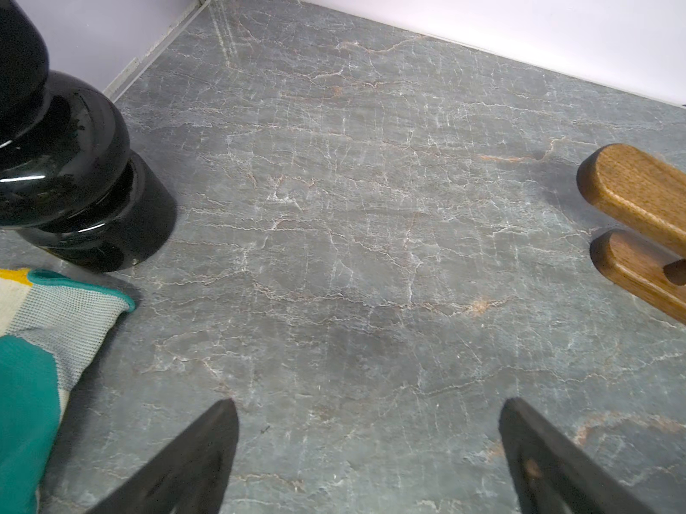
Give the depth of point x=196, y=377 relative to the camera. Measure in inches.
8.7 in.
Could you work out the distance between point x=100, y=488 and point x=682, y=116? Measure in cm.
71.8 cm.
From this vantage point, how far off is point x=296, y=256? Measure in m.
0.262 m.
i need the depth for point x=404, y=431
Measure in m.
0.209 m.
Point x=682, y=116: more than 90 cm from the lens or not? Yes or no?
No.
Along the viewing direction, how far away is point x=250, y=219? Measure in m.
0.276 m.
